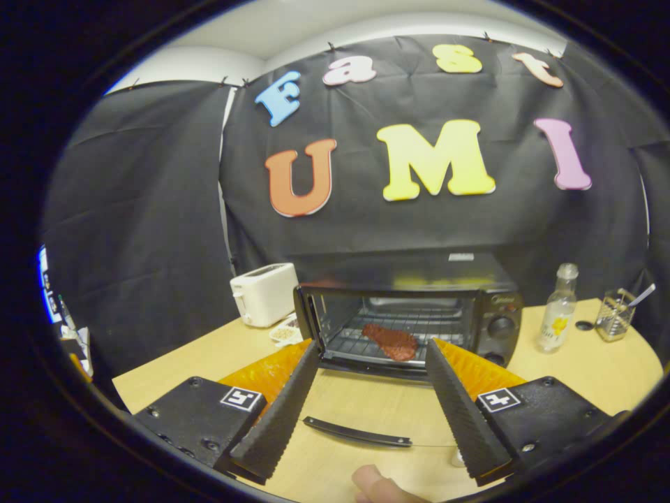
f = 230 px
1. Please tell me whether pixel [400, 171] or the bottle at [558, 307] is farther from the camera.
pixel [400, 171]
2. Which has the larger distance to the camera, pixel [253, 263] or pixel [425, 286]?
pixel [253, 263]
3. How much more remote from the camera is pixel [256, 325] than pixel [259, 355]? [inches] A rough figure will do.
approx. 6 inches
